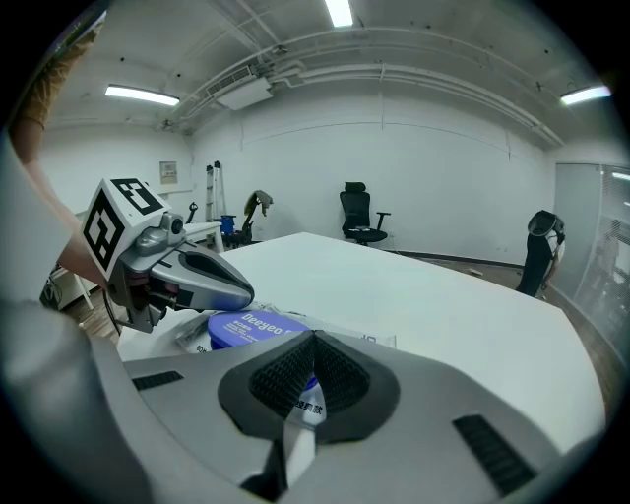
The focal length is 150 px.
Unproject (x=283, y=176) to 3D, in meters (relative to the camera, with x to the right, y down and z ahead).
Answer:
(-0.569, -1.376, 2.337)

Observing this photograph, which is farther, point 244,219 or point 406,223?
point 244,219

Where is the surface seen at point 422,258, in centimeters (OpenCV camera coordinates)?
(178.8, 2.7, 218.3)

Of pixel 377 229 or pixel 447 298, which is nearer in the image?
pixel 447 298

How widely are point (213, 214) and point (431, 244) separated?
166.44 inches

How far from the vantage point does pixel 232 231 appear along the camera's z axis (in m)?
2.058

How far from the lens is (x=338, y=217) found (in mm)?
2364

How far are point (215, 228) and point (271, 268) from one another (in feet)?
3.804

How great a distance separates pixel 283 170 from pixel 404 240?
91.35 inches

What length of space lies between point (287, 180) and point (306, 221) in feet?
2.575

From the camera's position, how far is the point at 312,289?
0.908 feet

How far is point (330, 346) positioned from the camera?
3.05 inches

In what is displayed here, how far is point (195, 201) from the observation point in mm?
3108

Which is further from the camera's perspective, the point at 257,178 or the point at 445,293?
the point at 257,178

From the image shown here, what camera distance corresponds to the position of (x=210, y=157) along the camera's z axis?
2554 millimetres

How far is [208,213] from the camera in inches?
108.08

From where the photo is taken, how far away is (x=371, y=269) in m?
0.349

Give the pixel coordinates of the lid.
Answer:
[250,326]
